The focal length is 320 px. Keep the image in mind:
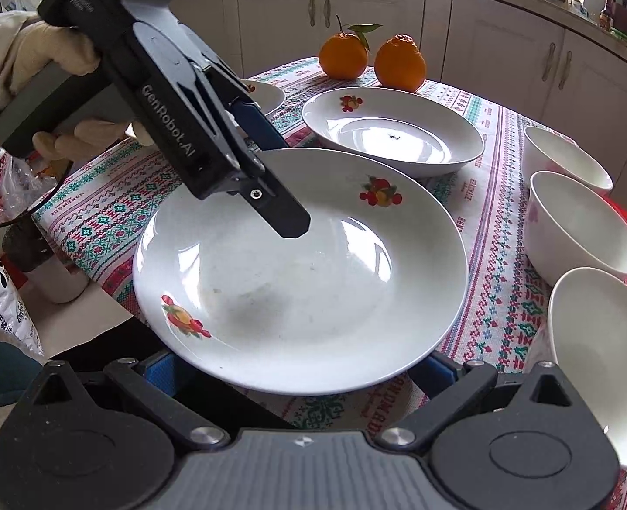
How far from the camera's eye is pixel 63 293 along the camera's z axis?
76.6cm

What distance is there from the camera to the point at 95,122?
0.141m

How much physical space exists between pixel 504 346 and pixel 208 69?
236mm

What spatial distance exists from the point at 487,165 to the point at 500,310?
194 millimetres

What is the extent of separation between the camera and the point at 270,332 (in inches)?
6.17

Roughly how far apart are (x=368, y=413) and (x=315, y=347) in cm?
4.0

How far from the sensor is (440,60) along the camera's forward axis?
882 millimetres

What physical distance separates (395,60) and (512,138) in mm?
199

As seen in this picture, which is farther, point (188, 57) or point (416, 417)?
point (188, 57)

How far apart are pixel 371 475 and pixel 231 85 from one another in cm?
22.0

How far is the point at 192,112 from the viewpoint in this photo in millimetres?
100

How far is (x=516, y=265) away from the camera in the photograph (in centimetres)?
20.4

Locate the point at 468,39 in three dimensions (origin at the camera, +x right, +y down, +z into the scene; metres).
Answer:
(0.499, -0.692, 0.781)

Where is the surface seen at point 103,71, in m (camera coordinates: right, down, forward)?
(-0.107, -0.096, 0.122)

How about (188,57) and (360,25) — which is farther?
(360,25)

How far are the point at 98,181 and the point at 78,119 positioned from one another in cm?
15.4

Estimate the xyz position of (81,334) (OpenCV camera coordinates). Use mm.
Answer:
(-668, 224, 742)

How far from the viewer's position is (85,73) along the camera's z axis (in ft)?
0.360

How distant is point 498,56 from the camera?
0.768 meters

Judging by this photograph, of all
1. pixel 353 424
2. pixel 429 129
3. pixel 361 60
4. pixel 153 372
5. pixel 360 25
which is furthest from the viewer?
pixel 361 60

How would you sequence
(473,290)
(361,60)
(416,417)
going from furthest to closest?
(361,60) → (473,290) → (416,417)

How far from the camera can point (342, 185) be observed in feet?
0.751

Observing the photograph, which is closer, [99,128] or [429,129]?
[99,128]
